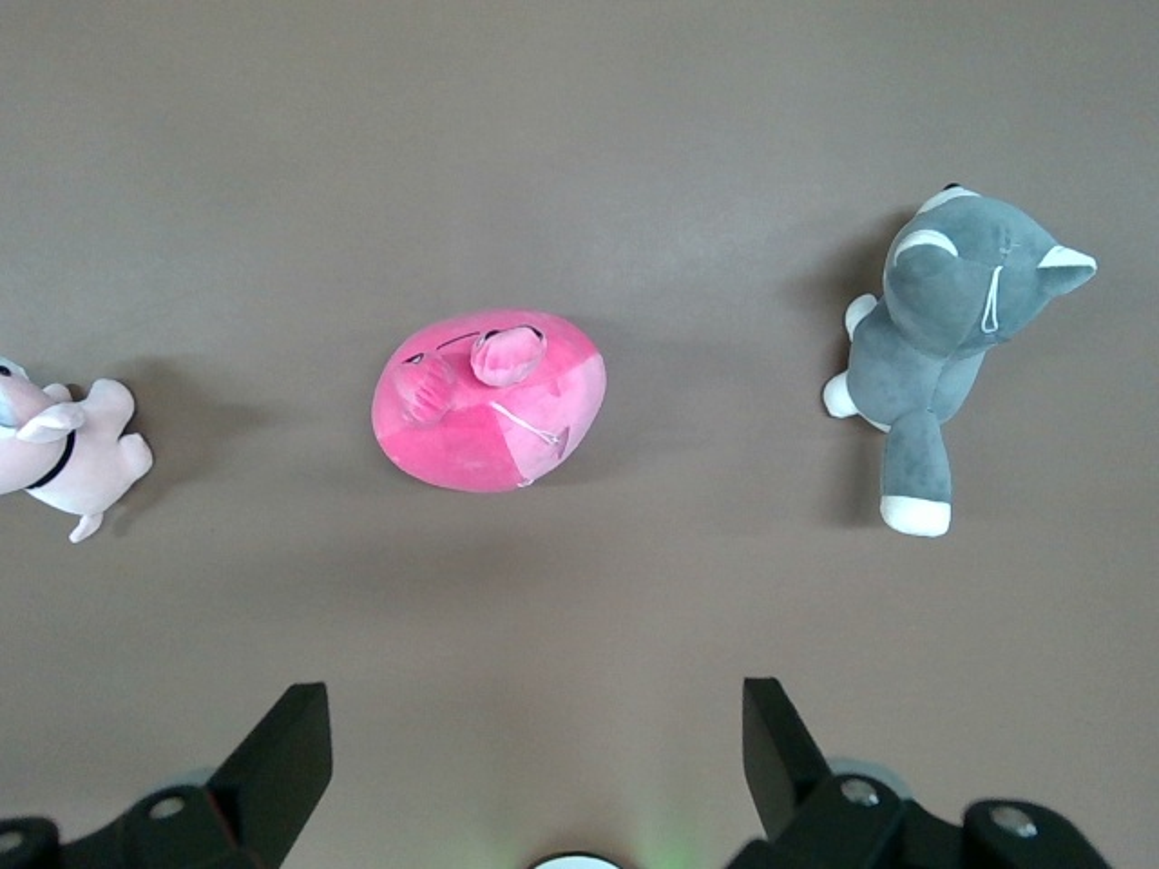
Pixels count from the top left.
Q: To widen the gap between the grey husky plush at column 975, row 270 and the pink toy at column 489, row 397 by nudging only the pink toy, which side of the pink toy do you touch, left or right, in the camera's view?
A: right
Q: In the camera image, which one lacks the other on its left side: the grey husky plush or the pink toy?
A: the pink toy
